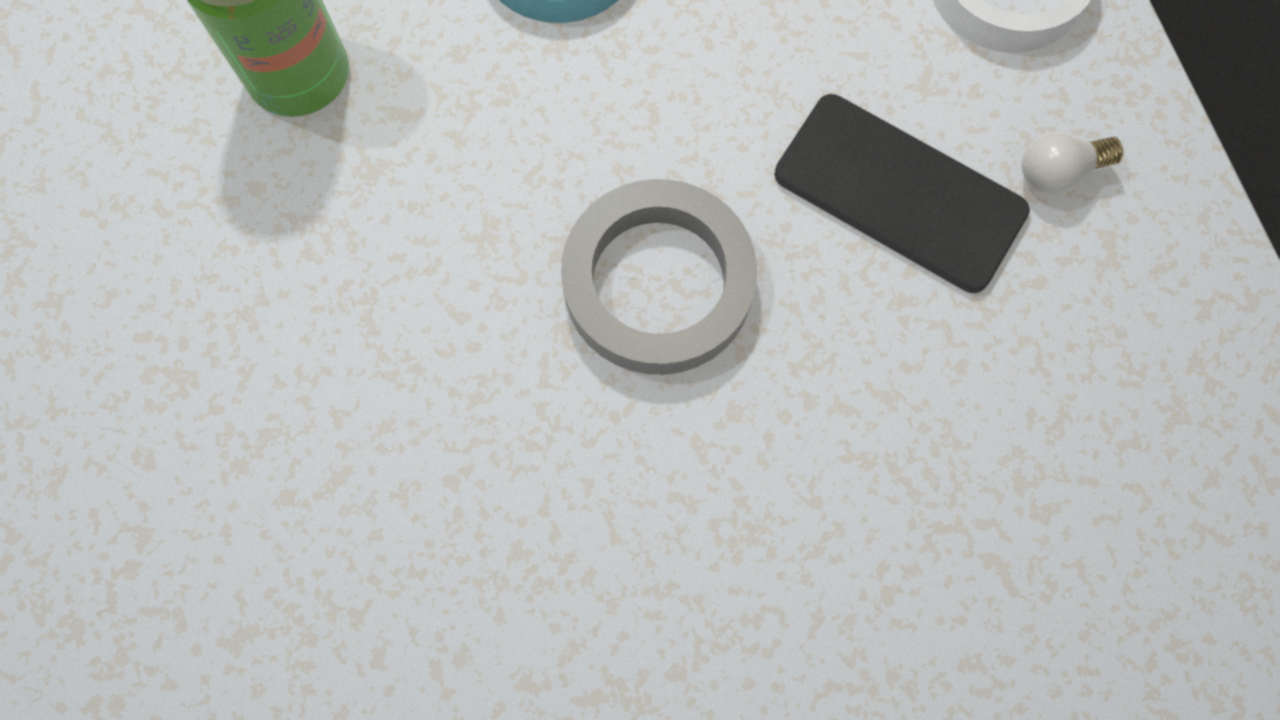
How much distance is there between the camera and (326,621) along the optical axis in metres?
0.58

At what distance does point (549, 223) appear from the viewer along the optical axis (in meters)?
0.65

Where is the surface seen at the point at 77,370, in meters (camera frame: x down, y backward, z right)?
(0.006, -0.621, -0.319)

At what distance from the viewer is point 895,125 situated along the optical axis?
2.184ft

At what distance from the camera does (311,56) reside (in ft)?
2.02

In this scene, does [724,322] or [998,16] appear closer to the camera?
[724,322]

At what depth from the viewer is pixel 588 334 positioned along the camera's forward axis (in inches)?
23.75

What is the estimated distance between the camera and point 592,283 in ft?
2.01

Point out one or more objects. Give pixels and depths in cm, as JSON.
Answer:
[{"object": "bulb", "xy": [1066, 161], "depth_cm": 62.1}, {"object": "phone", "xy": [902, 193], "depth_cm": 64.4}]

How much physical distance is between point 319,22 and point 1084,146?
0.44 metres

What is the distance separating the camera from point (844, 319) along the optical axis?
2.072 feet

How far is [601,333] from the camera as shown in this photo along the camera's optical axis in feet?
1.98

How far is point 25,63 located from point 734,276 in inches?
17.98

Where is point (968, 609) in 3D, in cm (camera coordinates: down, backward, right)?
(13.4, -58.7, 17.6)

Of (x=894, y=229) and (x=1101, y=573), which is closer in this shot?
(x=1101, y=573)

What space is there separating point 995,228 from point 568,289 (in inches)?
9.92

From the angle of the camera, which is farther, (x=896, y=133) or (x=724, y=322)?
(x=896, y=133)

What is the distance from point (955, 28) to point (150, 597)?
576 millimetres
